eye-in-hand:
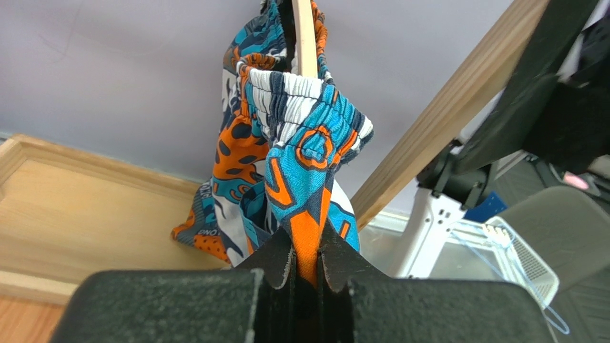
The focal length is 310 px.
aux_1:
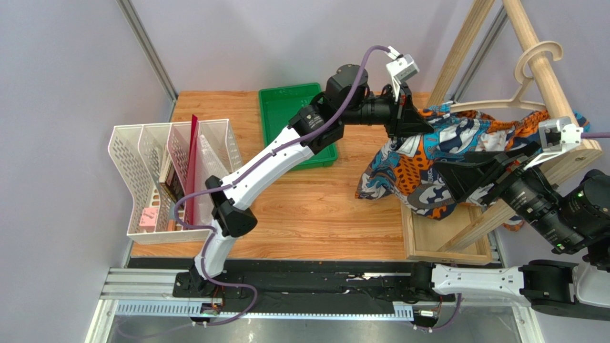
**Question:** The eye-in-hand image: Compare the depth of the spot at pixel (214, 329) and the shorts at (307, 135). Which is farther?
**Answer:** Looks like the shorts at (307, 135).

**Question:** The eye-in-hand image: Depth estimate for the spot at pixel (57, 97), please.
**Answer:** 530 millimetres from the camera.

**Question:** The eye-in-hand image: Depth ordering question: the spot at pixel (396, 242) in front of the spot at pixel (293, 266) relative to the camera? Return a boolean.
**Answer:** false

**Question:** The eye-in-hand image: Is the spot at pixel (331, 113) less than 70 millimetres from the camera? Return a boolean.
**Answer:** false

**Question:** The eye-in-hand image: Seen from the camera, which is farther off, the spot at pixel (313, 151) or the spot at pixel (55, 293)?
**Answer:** The spot at pixel (55, 293) is further away.

